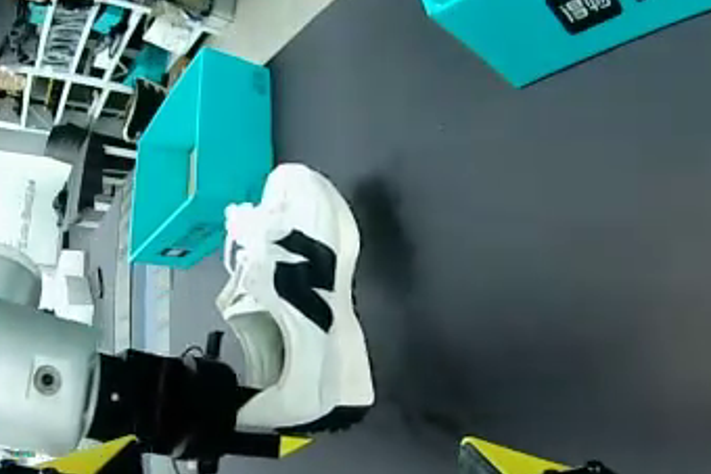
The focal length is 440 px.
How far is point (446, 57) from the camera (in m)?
0.430
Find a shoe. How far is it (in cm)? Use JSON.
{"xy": [291, 251], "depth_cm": 40.6}
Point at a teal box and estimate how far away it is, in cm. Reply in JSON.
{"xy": [532, 28], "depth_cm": 27.2}
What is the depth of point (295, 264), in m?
0.396
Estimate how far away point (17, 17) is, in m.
2.446
